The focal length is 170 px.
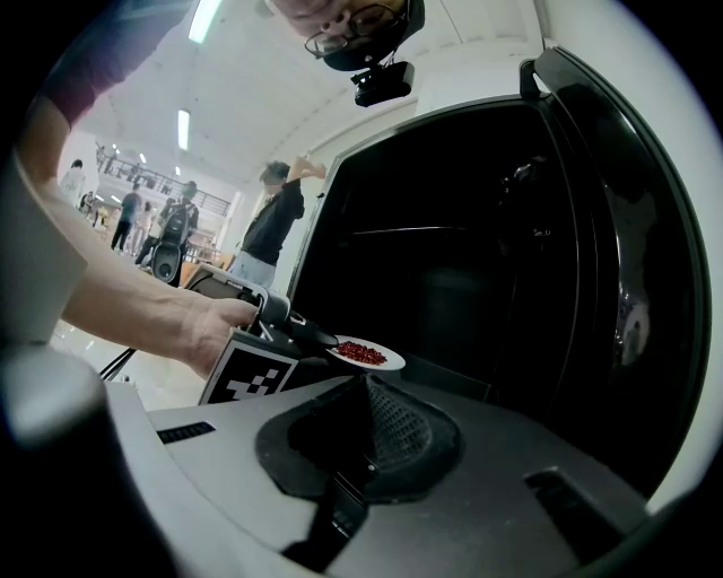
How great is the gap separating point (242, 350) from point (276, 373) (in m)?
0.034

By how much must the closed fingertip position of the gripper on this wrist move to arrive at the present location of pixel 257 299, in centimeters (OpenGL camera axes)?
(-10.0, 4.3, -4.6)

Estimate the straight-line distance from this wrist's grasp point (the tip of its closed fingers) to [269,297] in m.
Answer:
0.103

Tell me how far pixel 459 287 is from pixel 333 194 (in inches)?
15.71

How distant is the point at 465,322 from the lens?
1.391 feet

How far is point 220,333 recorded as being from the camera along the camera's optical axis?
0.372 feet

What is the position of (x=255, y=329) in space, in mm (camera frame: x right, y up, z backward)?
(-95, -34, -132)

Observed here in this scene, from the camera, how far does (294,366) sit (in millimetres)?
122

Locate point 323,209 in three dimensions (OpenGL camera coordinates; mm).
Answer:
(-77, 152, -299)

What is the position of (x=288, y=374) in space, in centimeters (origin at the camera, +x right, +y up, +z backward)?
(-6.0, -6.6, -12.0)

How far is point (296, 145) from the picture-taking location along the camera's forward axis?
1835 millimetres

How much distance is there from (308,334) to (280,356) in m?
0.090

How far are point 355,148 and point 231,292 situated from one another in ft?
1.080

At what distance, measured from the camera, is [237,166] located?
98.10 inches

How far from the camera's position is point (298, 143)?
1.811 metres

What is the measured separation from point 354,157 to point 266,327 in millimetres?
327

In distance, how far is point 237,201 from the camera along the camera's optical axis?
10.371ft

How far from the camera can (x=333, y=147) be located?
139.2 centimetres

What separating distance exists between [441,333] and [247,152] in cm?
389.3

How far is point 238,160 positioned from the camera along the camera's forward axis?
2365 mm
